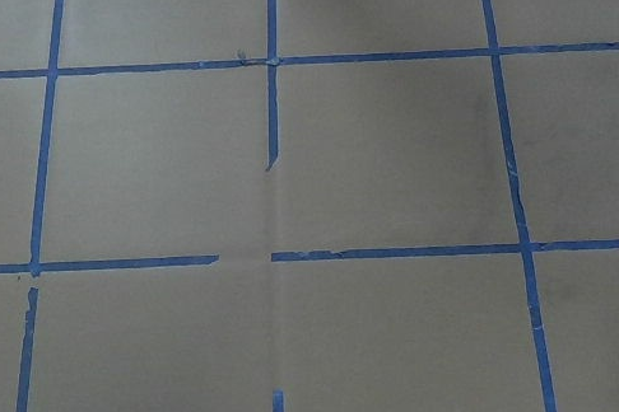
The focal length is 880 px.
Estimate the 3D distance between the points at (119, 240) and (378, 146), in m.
0.289
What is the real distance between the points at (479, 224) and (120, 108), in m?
0.405
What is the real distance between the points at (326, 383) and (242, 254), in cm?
15.7
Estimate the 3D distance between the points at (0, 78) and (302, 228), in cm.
38.8
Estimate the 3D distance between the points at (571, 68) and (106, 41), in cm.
51.4
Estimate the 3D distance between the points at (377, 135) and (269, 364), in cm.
27.8
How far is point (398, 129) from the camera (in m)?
0.939
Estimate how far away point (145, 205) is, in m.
0.915
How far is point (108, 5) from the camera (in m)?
1.032
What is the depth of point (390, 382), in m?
0.826
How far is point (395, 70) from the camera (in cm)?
96.8
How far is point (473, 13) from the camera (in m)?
0.993
